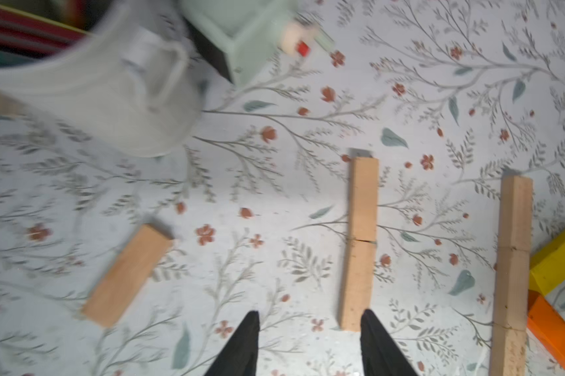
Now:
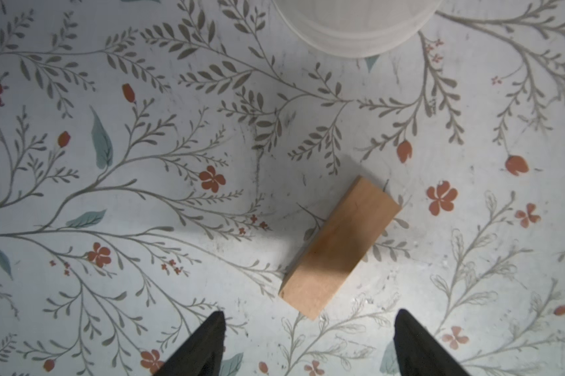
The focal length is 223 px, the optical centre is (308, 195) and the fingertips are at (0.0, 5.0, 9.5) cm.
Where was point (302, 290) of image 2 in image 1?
[98, 306]
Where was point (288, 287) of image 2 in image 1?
[86, 305]
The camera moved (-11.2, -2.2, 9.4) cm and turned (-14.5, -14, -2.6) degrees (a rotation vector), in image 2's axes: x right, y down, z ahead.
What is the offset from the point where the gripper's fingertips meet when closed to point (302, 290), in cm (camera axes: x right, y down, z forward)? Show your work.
In image 1: (98, 306)
Lens distortion: small
Without the rotation = (98, 306) rotated by (14.5, 14, 2.6) degrees = (191, 224)
Shift in x = 191 - 302 = -111 px
Pixels from centre = 191 - 308 = -117 px
Depth = (focal length * move right - pixels from centre * move ahead) / shift = (223 * (-11.2) - (-117) * 9.4) / (-111) = (-2497.6 - (-1099.8)) / (-111) = -1397.8 / (-111) = 12.6 cm
Right of the camera ≈ -0.3 cm
Down from the camera ≈ 5.1 cm
From the fingertips = (right, down, depth) - fingertips = (-0.3, 5.1, 12.6) - (0.0, 5.0, 9.5) = (-0.3, 0.1, 3.1) cm
Is that point where the fingertips would close? no
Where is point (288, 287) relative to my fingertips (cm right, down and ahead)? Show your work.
In image 1: (86, 305)
Lens distortion: small
Without the rotation = (86, 305) rotated by (14.5, 14, 2.6) degrees = (183, 223)
Shift in x = 183 - 288 = -105 px
Pixels from centre = 183 - 308 = -125 px
Depth = (focal length * move right - pixels from centre * move ahead) / shift = (223 * (-11.2) - (-125) * 9.4) / (-105) = (-2497.6 - (-1175)) / (-105) = -1322.6 / (-105) = 12.6 cm
Right of the camera ≈ -1.1 cm
Down from the camera ≈ 4.9 cm
From the fingertips = (right, down, depth) - fingertips = (-1.1, 4.9, 12.6) - (0.0, 5.0, 9.5) = (-1.1, -0.1, 3.1) cm
Is that point where the fingertips would close? no
